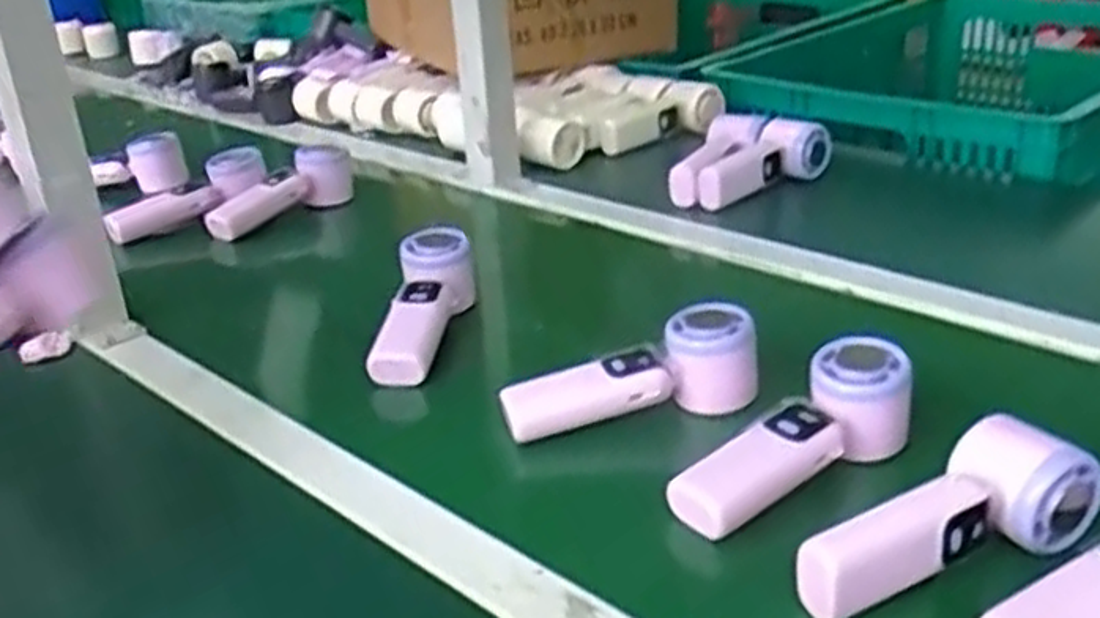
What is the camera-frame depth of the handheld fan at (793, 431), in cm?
60.6
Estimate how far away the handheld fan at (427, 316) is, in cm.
80.4
